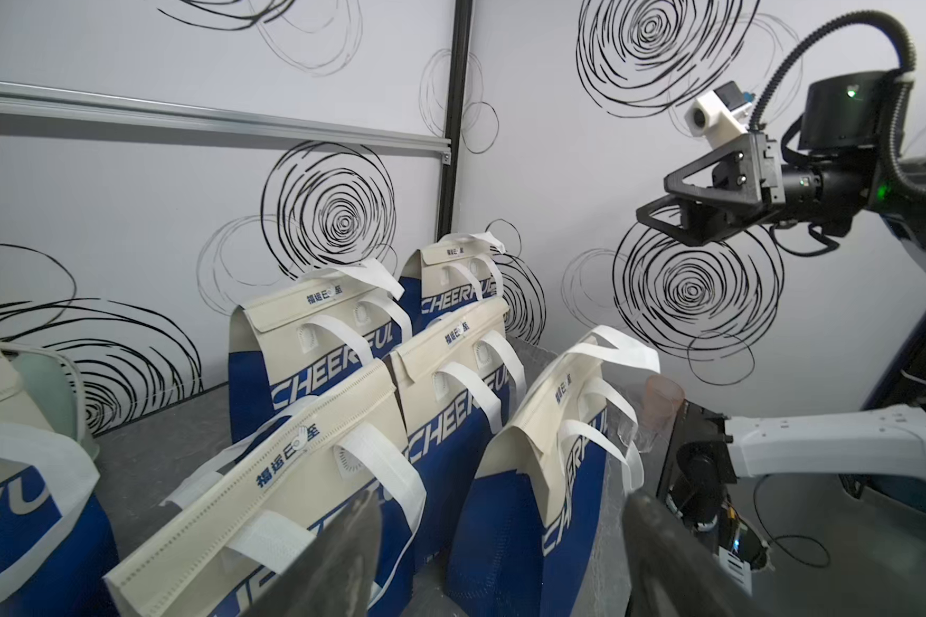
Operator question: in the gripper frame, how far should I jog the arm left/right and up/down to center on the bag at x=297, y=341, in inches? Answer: Left 9.2 inches / down 5.2 inches
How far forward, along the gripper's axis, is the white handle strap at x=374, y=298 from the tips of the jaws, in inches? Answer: 15.0 inches
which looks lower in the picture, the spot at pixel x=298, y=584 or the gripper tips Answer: The spot at pixel x=298, y=584
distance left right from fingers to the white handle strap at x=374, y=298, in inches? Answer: Left 6.9 inches
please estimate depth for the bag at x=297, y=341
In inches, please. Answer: 16.0 inches
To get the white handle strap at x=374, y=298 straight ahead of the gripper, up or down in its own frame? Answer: Down
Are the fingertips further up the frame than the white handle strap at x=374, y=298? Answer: No
